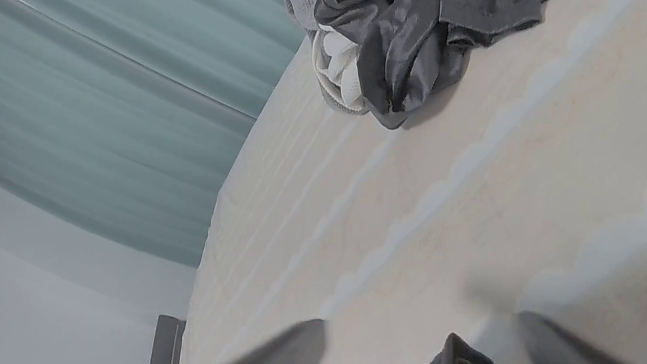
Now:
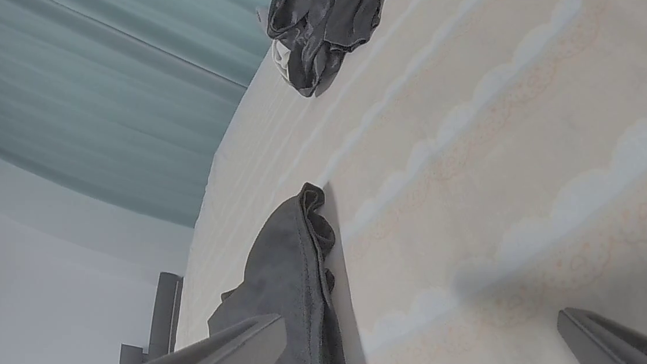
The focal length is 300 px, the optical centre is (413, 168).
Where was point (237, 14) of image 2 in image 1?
[246, 37]
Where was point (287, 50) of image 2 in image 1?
[352, 45]
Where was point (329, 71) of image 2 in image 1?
[445, 80]
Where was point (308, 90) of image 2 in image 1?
[396, 116]
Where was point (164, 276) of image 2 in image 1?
[163, 319]
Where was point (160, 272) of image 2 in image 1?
[159, 315]
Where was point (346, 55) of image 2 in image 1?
[479, 53]
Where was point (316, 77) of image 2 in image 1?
[421, 91]
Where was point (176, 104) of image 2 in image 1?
[178, 135]
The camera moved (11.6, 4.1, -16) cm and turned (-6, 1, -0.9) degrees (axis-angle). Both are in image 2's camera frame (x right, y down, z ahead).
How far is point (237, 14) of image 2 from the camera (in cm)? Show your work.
Match in image 1: (246, 37)
Lens distortion: too large to triangulate
Estimated depth: about 130.4 cm
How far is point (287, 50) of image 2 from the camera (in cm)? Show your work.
Match in image 1: (352, 45)
Lens distortion: too large to triangulate
Estimated depth: about 36.2 cm
